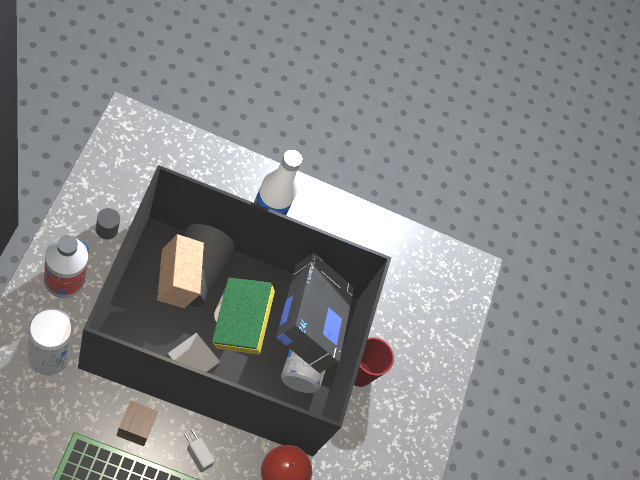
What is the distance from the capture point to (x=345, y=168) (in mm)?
2790

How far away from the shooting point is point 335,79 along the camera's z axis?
291.5 cm

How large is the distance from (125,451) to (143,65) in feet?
4.784

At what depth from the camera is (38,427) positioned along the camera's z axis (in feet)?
5.108

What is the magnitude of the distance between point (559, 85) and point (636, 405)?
1.008m

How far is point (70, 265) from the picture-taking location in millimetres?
1570

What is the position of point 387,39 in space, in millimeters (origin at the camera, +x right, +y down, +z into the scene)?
(200, -593, 3028)

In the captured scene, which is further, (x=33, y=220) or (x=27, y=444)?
(x=33, y=220)

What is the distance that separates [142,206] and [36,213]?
3.341 ft

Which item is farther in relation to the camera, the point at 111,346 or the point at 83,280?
the point at 83,280

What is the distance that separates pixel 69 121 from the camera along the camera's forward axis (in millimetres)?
2638

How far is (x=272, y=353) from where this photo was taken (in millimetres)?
1704

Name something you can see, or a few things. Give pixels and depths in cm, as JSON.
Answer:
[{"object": "sponge", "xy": [243, 316], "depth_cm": 155.9}, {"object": "box", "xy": [180, 271], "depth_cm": 156.9}]

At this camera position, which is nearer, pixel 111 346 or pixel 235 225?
pixel 111 346

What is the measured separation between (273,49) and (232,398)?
1582mm

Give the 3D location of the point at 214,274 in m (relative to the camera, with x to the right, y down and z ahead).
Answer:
(-0.172, 0.056, 1.668)

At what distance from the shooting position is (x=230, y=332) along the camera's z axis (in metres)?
1.549

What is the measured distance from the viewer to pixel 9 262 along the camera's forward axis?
2.430m
